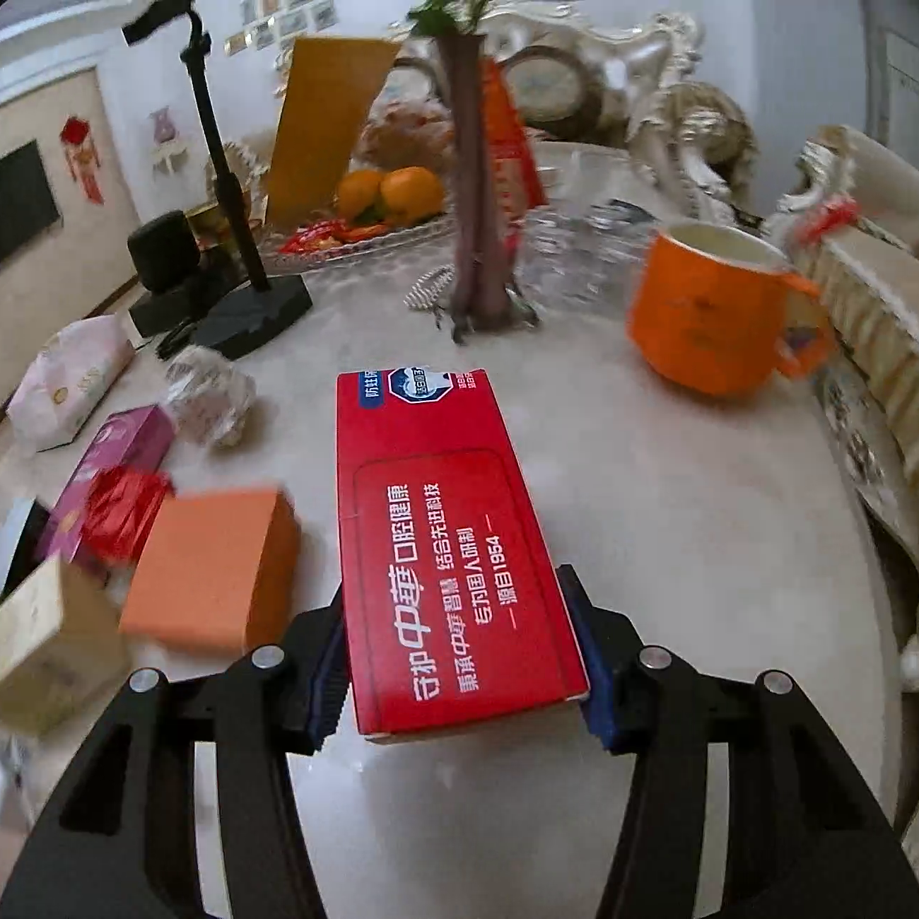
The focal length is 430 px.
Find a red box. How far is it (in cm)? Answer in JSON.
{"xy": [447, 552], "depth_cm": 9.6}
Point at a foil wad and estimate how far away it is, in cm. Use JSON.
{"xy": [211, 396], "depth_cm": 20.2}
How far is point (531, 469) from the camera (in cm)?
19.3
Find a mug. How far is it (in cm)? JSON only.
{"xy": [716, 309], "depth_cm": 16.7}
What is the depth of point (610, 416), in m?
0.210
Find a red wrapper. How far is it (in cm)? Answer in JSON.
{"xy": [126, 504], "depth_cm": 16.0}
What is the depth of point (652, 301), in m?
0.194
